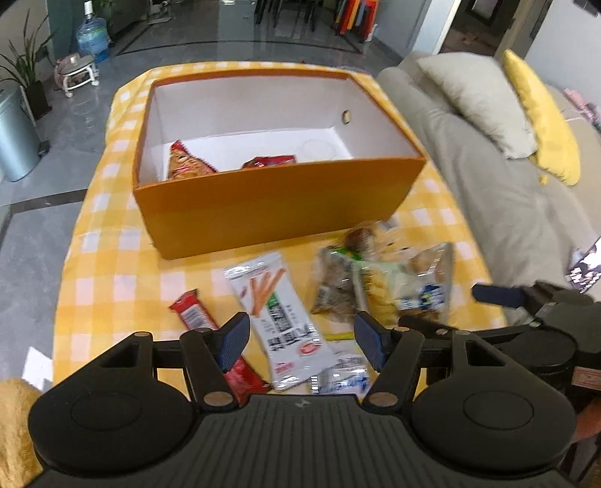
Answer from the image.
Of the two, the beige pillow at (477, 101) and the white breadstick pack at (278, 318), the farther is the beige pillow.
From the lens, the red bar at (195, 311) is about 251 mm away.
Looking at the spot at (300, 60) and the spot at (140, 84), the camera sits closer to the spot at (140, 84).
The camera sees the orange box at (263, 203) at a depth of 258 mm.
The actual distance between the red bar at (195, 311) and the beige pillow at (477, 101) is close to 825 mm.
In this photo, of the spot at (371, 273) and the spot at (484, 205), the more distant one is the spot at (484, 205).
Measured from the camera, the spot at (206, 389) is 64 mm away.
